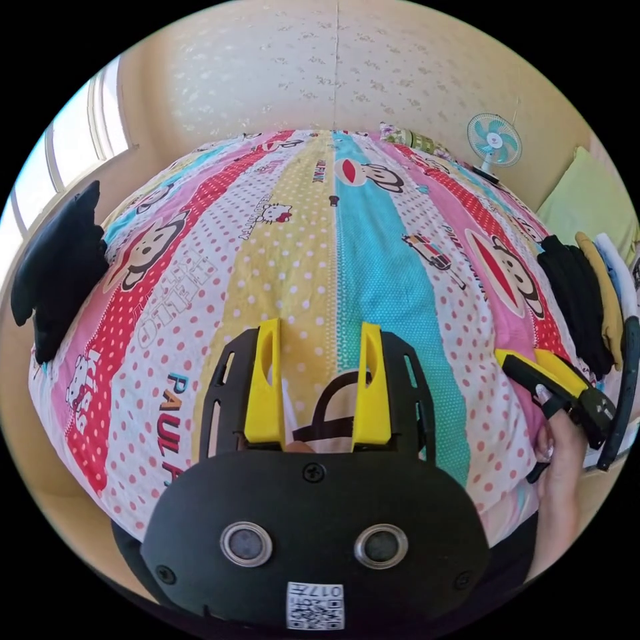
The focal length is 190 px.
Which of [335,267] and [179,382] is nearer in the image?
[179,382]

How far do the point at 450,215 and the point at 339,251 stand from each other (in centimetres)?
35.6

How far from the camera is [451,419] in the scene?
13.7 centimetres

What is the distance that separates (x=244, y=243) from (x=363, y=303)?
181mm

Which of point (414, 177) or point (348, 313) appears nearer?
point (348, 313)

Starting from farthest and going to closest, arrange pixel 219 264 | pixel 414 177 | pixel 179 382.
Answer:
1. pixel 414 177
2. pixel 219 264
3. pixel 179 382

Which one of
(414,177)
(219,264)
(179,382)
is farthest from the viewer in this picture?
(414,177)

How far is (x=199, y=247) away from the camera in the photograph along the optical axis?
234 mm

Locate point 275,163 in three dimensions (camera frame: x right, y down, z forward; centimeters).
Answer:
(-14.3, -47.9, 42.1)

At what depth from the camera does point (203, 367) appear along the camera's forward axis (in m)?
0.153

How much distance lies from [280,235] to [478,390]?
0.311m

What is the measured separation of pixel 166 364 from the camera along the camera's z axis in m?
0.150

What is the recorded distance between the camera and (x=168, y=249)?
24.0 centimetres

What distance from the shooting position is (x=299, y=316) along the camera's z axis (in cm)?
18.3

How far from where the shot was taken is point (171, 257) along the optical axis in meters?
0.228

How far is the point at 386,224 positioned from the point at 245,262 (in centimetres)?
23.6

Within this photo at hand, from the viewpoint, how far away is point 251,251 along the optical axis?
8.88 inches

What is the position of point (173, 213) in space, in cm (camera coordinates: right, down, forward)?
(-36.2, -27.2, 31.8)

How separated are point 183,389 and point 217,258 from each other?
16.9 cm

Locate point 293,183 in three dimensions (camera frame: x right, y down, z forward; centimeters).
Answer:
(-6.6, -31.1, 33.9)

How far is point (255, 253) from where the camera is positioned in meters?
0.224

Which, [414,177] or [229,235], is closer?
[229,235]

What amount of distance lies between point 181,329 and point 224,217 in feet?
0.716
